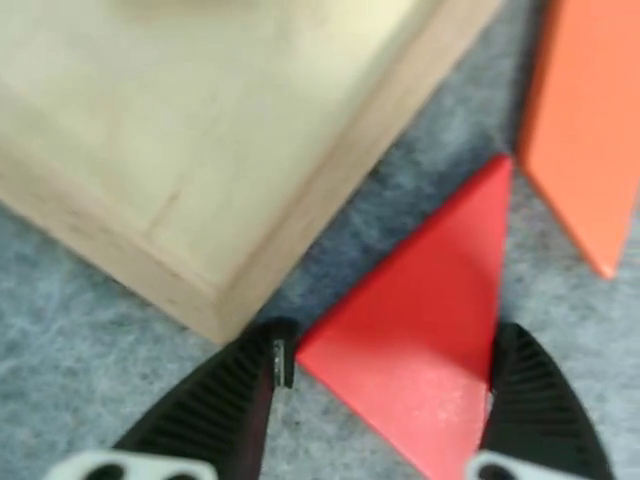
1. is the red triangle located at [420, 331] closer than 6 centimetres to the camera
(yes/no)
no
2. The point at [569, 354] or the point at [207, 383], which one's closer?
point at [207, 383]
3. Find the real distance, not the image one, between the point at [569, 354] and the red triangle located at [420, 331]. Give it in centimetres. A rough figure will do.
5
